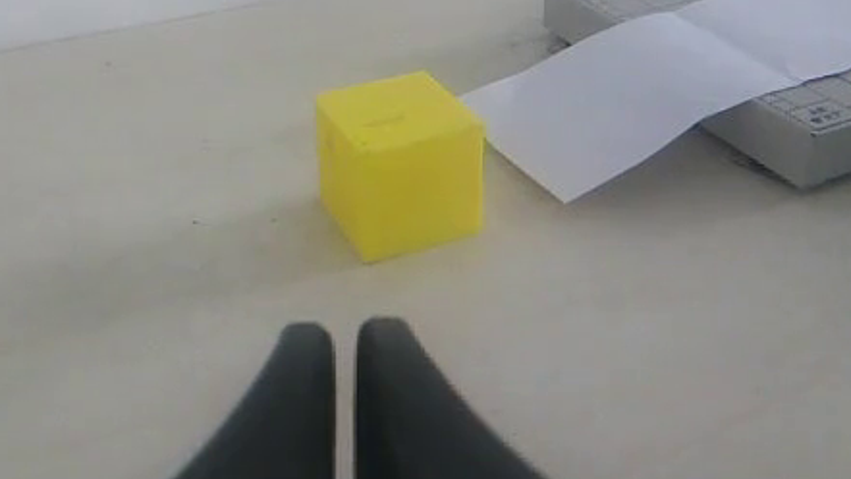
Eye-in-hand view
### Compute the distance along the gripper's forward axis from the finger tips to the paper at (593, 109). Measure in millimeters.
Around 358 mm to go.

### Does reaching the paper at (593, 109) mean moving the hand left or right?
My answer: right.

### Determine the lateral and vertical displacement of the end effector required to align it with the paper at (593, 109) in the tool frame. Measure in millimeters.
It's 140 mm right and 68 mm down in the gripper's frame.

